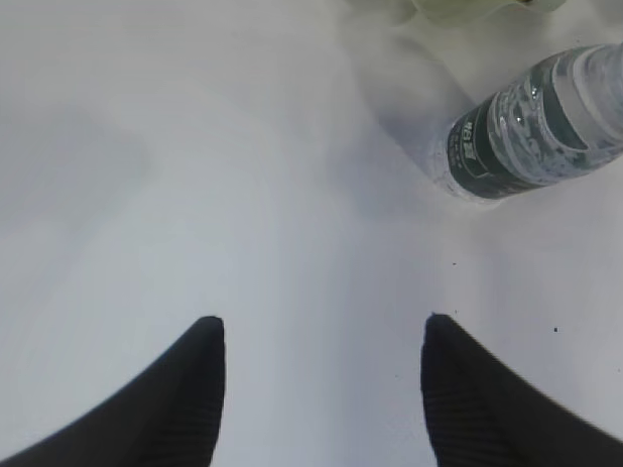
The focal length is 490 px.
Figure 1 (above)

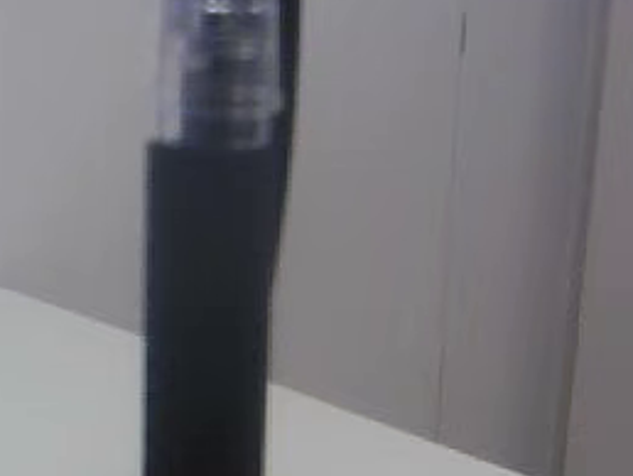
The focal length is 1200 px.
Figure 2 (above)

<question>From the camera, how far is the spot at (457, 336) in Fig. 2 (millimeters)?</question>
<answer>1622</answer>
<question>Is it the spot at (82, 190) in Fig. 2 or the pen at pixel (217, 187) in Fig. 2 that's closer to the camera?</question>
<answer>pen at pixel (217, 187) in Fig. 2</answer>
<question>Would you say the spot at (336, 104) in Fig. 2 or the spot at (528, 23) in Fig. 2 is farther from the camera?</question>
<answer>spot at (528, 23) in Fig. 2</answer>
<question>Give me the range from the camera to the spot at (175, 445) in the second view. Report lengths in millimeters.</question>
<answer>96</answer>
